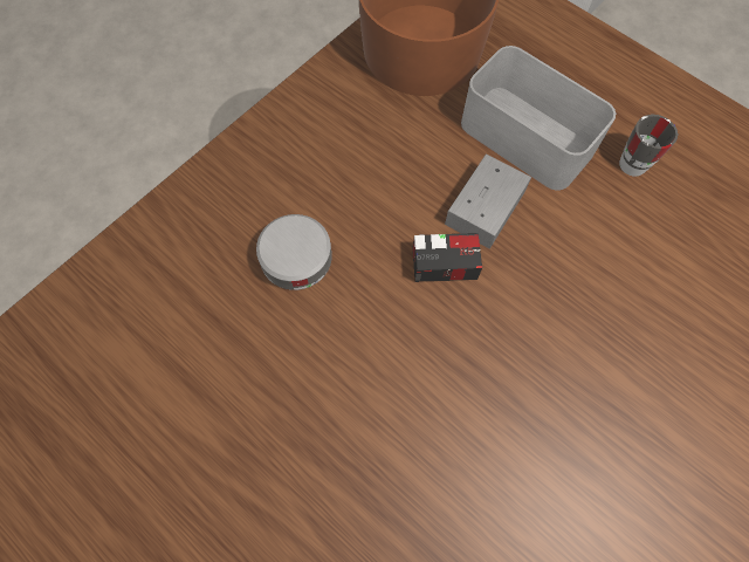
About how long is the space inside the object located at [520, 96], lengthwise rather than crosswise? 16.0 cm.
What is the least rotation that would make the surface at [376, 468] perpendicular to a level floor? 90 deg.
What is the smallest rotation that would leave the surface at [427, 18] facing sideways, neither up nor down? 90 deg.
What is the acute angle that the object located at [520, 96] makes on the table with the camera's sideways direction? 40 deg.
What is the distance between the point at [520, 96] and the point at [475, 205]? 20.1 cm.
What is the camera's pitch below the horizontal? 67 deg.
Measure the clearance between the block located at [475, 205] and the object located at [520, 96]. 2.4 cm.
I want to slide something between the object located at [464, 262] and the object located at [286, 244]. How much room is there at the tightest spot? 9.7 cm.
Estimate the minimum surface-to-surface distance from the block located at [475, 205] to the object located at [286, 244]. 14.3 cm.
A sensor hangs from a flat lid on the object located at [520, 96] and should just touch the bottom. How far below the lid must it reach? 7.3 cm.
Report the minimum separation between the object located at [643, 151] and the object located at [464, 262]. 21.9 cm.
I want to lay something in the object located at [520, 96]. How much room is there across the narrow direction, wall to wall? 8.7 cm.
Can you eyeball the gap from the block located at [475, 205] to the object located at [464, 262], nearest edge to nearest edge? 0.7 cm.
